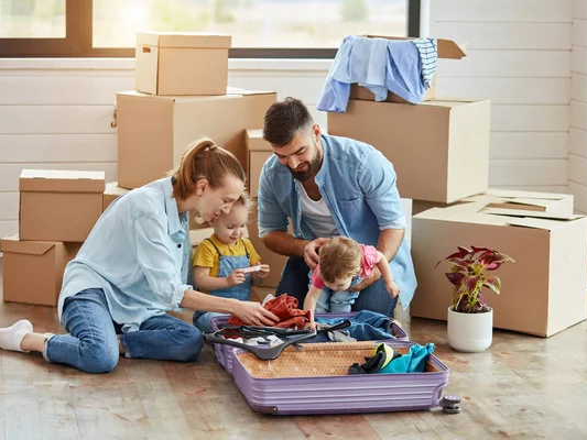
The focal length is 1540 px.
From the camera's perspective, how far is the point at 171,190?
492 centimetres

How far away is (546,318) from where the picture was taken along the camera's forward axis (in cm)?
531

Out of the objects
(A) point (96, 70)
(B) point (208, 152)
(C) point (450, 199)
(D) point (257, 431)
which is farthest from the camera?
(A) point (96, 70)

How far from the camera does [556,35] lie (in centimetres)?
753

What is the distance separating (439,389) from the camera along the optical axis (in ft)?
13.9

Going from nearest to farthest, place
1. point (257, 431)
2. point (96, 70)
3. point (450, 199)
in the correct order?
point (257, 431) → point (450, 199) → point (96, 70)

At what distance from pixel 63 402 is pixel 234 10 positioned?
136 inches

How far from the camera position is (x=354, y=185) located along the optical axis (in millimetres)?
5185

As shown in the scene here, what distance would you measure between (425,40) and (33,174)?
162cm

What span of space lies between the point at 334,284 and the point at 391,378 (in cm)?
73

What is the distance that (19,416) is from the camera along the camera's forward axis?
4.15m

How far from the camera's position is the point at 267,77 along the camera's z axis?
288 inches

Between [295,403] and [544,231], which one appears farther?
[544,231]

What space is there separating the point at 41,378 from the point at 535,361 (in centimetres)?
157

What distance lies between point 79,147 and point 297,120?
2.57m

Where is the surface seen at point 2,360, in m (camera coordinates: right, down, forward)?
(-0.92, 0.44, 4.87)

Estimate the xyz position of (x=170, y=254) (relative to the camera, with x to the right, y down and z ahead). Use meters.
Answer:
(-0.38, 0.11, 4.79)

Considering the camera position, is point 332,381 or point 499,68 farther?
point 499,68

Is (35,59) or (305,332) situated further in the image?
(35,59)

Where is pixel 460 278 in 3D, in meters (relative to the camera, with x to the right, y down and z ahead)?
(0.56, 0.20, 5.12)

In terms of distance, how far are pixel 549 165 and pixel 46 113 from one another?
2.49 m

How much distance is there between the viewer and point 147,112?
6069 mm

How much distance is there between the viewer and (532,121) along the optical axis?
7618 mm
